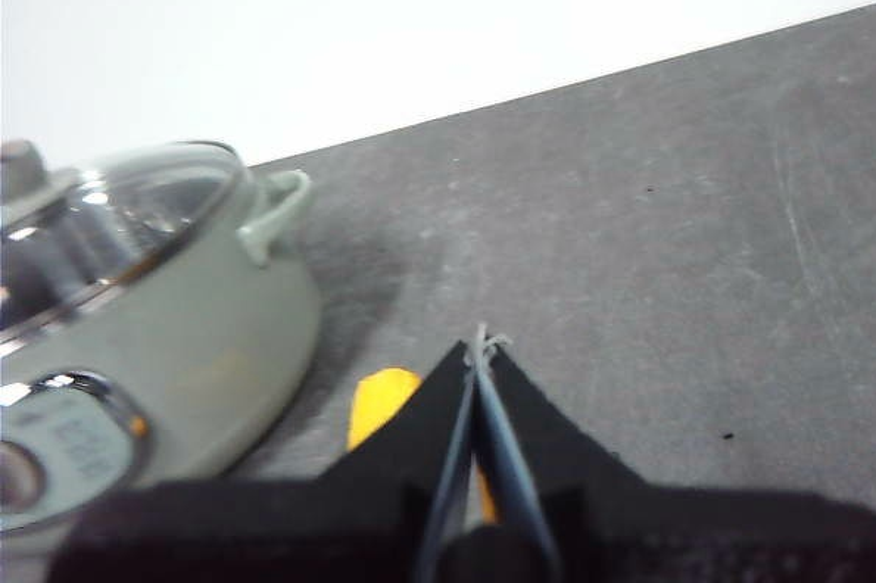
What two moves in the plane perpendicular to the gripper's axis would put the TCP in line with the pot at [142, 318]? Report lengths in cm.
To line the gripper up with the pot at [142, 318] in its own frame, it should move 16.1 centimetres to the left and 8.3 centimetres down.
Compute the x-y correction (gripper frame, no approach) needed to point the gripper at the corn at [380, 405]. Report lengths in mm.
Aligning the claw with the corn at [380, 405] in gripper coordinates takes 47 millimetres to the left and 115 millimetres down.
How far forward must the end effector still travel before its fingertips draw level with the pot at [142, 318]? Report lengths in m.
The axial distance from the jaws to the pot at [142, 318] is 0.165 metres.
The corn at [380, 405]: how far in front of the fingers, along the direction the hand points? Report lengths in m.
Moving straight along its axis, the tool tip reaches the level of the corn at [380, 405] after 0.141 metres.
